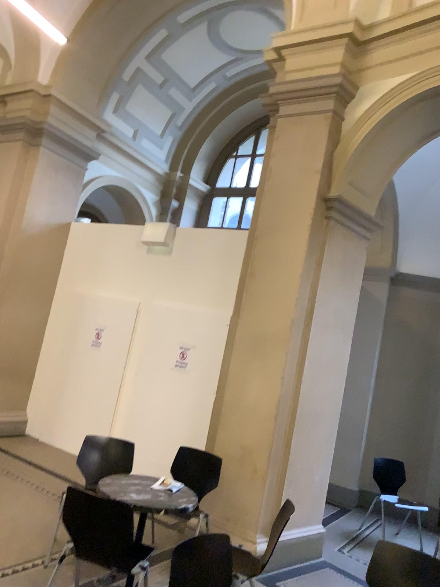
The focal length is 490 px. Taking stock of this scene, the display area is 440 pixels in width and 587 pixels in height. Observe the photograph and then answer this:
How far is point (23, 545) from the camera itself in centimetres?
358

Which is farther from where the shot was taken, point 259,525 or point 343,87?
point 343,87

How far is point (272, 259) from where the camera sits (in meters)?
4.40

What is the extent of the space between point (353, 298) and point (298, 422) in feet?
4.23

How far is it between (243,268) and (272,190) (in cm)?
78

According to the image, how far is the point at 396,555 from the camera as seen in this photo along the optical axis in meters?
2.71

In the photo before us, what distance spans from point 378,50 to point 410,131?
29.6 inches

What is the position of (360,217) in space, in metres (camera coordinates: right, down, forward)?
(1.34, -0.71, 4.72)

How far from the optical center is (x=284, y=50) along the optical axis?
4.75m

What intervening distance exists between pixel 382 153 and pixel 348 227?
724mm

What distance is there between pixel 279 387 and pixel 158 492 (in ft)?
4.63

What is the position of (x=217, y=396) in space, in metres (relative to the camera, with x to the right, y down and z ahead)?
(-0.03, 0.96, 4.50)

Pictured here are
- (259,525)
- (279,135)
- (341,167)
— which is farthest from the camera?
(279,135)

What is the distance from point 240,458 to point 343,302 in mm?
1685

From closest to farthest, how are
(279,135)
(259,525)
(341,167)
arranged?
1. (259,525)
2. (341,167)
3. (279,135)

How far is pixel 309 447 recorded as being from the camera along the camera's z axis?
4383mm

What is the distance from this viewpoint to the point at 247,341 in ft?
14.4

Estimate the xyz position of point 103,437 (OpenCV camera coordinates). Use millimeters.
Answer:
(-989, 1226, 4105)

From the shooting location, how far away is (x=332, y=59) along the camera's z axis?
14.6ft

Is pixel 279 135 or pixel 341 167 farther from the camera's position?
pixel 279 135

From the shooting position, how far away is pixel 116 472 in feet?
12.9

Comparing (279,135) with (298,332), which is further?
(279,135)

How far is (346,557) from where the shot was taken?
14.8 feet
